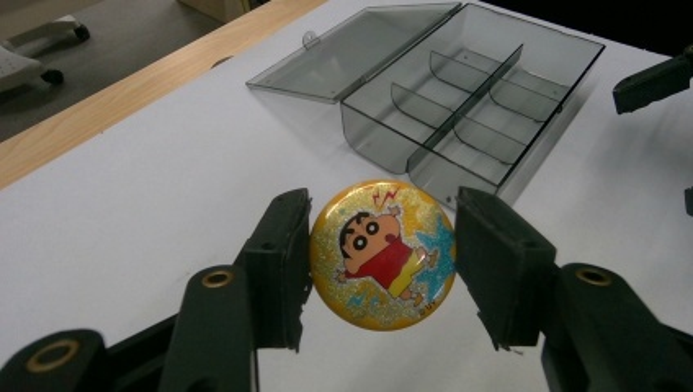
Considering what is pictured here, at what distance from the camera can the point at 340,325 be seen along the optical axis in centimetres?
20.2

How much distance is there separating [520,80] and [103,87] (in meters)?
1.512

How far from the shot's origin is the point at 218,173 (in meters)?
0.274

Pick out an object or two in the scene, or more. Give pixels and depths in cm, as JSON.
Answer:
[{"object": "round yellow glitter badge", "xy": [381, 252], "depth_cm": 8.8}, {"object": "box", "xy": [384, 136], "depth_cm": 23.8}]

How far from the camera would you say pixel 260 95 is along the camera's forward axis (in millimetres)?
328

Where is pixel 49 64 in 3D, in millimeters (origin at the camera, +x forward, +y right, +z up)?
(1441, -1216, 540)

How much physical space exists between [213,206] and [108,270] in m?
0.076

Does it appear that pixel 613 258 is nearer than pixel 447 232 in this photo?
No

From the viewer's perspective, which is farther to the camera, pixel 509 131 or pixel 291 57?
pixel 291 57

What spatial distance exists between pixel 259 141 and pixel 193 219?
83 millimetres

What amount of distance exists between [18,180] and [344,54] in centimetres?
29.9

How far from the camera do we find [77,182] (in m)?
0.275

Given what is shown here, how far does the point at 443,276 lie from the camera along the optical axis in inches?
3.52

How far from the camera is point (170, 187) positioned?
0.268 metres

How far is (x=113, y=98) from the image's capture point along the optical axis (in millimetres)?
366

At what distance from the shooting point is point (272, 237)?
74mm

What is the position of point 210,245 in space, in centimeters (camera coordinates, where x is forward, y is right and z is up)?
(23.7, -9.1, -3.3)

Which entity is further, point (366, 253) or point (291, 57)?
point (291, 57)
